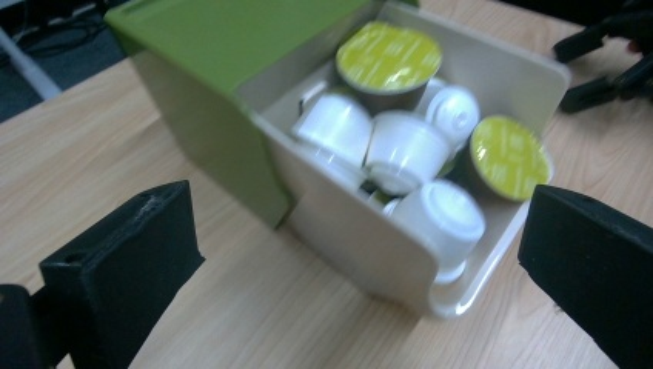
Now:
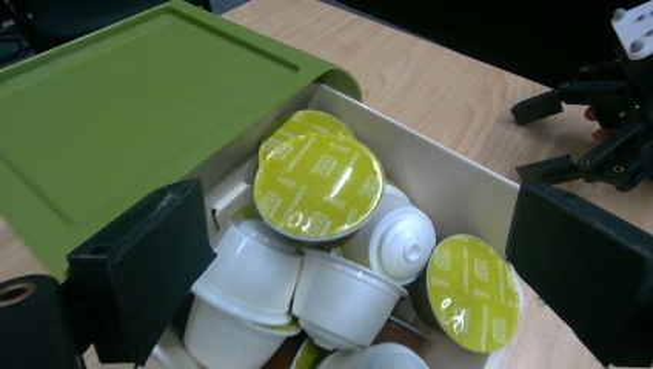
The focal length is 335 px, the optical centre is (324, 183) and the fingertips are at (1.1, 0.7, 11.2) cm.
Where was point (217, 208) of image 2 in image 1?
[304, 99]
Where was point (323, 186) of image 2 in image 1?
[394, 60]
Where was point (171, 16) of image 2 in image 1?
out of view
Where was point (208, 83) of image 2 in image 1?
out of view
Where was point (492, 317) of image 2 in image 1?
[524, 175]
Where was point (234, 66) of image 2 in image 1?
out of view
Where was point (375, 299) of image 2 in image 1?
[430, 144]
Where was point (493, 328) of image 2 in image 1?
[525, 183]
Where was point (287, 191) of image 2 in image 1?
[367, 64]
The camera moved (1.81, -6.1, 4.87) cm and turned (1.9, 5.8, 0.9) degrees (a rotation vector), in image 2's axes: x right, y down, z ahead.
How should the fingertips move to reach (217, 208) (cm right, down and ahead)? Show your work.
Match in image 1: (304, 99)
Lens distortion: small
With the camera's turn undone = (304, 99) rotated by (-1.9, -5.8, -0.9) degrees = (269, 110)
Parallax in y = 110 - 208 = -98 px
Pixels from centre = 110 - 183 = -73 px
Depth = (focal length * move down - pixels from centre * move ahead) / parallax = (335 * (-6.1) - (-73) * 4.87) / (-98) = (-2043.5 - (-355.51)) / (-98) = -1687.99 / (-98) = 17.2 cm
Right of the camera = (x - centre x) * depth / focal length = (217 - 324) * 17.2 / 335 = -5.5 cm
Down from the camera = (y - centre y) * depth / focal length = (208 - 183) * 17.2 / 335 = 1.3 cm
Offset = (right, down, depth) - fingertips = (-5.5, 1.3, 17.2) - (1.1, 0.7, 11.2) = (-6.6, 0.6, 6.0) cm
Is that point where the fingertips would close? no
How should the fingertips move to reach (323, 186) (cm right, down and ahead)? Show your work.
Match in image 1: (394, 60)
Lens distortion: small
With the camera's turn undone = (394, 60) rotated by (-1.9, -5.8, -0.9) degrees = (357, 73)
Parallax in y = 73 - 186 = -113 px
Pixels from centre = 73 - 183 = -110 px
Depth = (focal length * move down - pixels from centre * move ahead) / parallax = (335 * (-6.1) - (-110) * 4.87) / (-113) = (-2043.5 - (-535.7)) / (-113) = -1507.8 / (-113) = 13.3 cm
Right of the camera = (x - centre x) * depth / focal length = (323 - 324) * 13.3 / 335 = 0.0 cm
Down from the camera = (y - centre y) * depth / focal length = (186 - 183) * 13.3 / 335 = 0.1 cm
Offset = (right, down, depth) - fingertips = (0.0, 0.1, 13.3) - (1.1, 0.7, 11.2) = (-1.1, -0.6, 2.1) cm
Is that point where the fingertips would close? no
